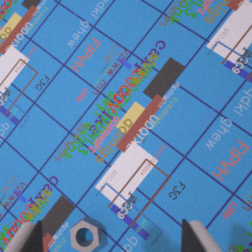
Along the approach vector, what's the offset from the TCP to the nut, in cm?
9.0 cm
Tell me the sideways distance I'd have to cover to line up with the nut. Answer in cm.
left by 2.6 cm
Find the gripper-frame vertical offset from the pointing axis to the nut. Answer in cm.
down by 6.9 cm
